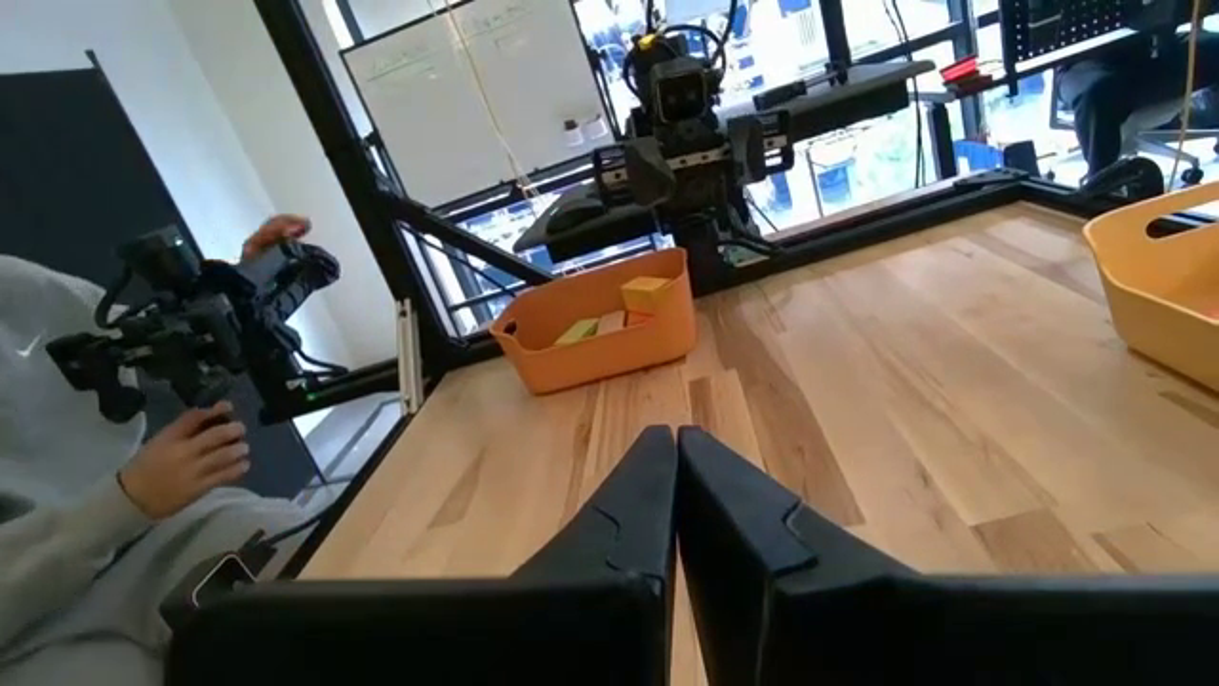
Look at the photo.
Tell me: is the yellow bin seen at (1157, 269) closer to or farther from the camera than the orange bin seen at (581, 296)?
closer
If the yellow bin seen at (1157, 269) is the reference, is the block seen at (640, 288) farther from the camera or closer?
farther
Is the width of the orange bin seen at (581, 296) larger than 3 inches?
yes
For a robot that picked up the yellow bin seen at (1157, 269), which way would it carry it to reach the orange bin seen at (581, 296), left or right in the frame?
left
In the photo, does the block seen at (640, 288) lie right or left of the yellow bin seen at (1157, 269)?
left
